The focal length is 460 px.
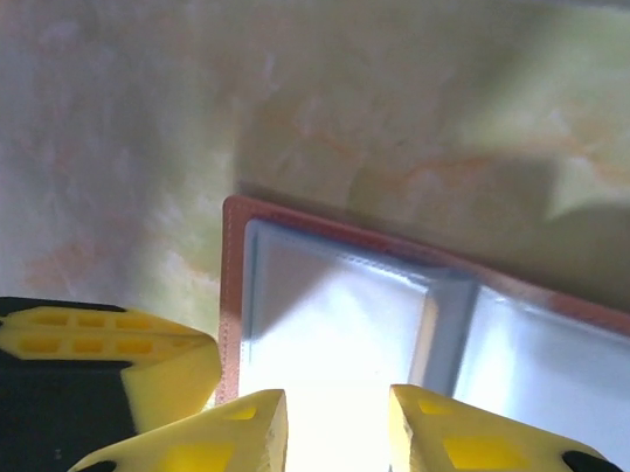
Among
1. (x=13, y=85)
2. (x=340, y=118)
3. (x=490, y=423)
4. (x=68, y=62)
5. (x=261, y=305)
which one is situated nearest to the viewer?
(x=490, y=423)

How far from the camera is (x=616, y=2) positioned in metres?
0.087

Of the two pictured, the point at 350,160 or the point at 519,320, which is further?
the point at 350,160

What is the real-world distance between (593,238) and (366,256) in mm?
54

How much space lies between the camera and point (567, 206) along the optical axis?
3.98 inches

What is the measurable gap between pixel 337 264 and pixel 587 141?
0.219 ft

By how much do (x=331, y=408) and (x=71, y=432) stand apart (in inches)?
2.85

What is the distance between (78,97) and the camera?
0.192 metres

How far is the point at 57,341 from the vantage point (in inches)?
5.11

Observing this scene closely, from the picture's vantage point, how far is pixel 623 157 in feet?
0.305

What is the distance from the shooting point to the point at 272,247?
0.138 meters

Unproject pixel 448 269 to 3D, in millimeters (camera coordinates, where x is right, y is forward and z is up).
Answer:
(35, 117, -9)

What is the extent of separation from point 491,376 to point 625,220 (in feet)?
0.159

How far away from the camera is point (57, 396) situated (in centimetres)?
11.4

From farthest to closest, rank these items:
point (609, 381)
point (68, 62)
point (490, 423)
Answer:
point (68, 62) → point (609, 381) → point (490, 423)

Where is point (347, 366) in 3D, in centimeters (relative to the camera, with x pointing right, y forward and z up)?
(1.0, 13.6, -3.9)

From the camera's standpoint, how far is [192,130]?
6.29 inches

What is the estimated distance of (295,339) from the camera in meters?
0.145

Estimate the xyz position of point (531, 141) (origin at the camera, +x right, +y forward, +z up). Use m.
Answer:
(0.050, 0.102, 0.022)

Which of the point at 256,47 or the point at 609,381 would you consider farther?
the point at 256,47

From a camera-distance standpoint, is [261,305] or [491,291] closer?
[491,291]

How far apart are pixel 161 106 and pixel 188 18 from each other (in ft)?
0.108
